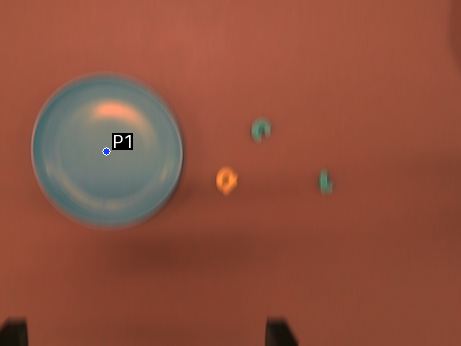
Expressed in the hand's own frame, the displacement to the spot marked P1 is 80 mm to the left, 62 mm up and 382 mm forward.
